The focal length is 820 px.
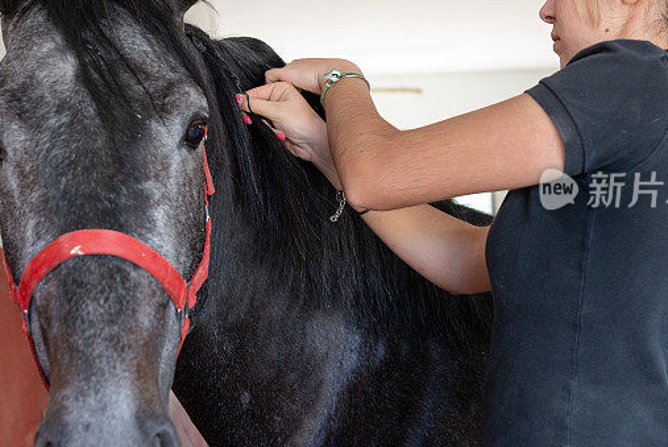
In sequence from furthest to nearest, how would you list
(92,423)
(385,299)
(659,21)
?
1. (385,299)
2. (659,21)
3. (92,423)

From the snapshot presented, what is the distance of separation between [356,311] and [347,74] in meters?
0.46

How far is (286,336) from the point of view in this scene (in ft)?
4.92

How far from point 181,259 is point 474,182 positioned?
0.43m

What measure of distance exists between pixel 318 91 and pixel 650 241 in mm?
639

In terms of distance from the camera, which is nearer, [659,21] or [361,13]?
[659,21]

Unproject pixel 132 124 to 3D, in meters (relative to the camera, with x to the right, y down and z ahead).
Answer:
(-0.29, -0.14, 1.15)

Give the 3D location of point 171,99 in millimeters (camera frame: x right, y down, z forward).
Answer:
(-244, -186, 1211)

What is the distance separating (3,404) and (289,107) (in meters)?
1.52

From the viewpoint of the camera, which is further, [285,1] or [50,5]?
[285,1]

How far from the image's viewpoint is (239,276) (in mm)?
1471

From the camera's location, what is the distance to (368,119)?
120cm

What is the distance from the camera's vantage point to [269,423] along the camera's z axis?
1.47 m

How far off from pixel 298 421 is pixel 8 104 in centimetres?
74

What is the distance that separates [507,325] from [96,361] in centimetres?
54

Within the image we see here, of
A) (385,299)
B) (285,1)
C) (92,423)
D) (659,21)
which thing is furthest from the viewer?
(285,1)

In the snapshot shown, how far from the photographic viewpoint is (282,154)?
1536 mm

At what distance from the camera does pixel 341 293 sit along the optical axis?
5.10ft

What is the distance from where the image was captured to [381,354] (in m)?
1.56

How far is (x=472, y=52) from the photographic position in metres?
13.3

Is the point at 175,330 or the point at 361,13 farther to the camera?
the point at 361,13

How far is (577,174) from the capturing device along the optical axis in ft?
3.32

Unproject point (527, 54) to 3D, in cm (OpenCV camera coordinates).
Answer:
(321, -280, 1356)
